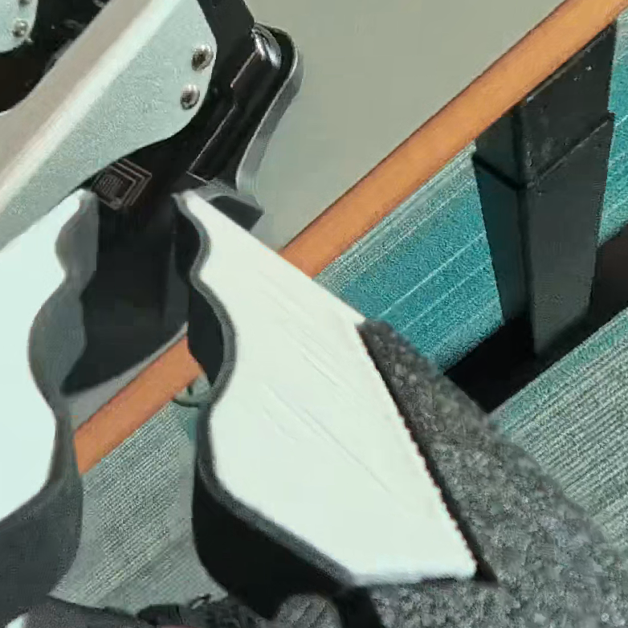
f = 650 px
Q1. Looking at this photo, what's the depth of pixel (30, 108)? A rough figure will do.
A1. 18 cm

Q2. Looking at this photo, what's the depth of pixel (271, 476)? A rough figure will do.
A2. 8 cm

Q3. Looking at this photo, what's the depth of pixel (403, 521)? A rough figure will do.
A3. 8 cm

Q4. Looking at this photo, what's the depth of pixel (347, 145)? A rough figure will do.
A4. 23 cm

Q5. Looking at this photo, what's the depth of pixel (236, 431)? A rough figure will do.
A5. 8 cm

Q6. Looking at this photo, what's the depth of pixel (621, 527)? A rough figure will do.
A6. 90 cm

